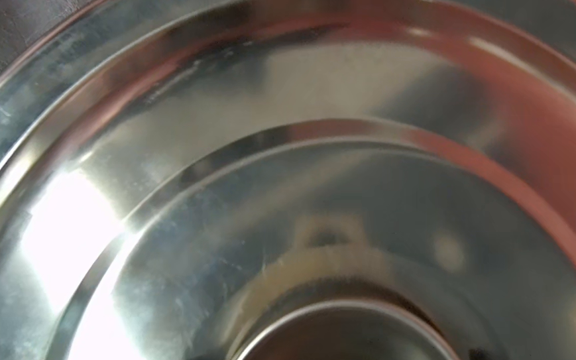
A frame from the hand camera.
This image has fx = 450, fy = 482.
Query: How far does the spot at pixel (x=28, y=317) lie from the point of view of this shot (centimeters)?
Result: 11.8
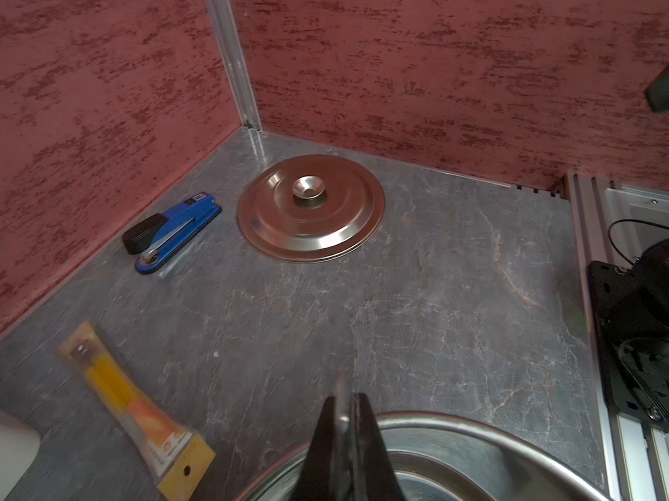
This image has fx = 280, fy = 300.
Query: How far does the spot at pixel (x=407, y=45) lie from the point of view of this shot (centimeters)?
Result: 49.6
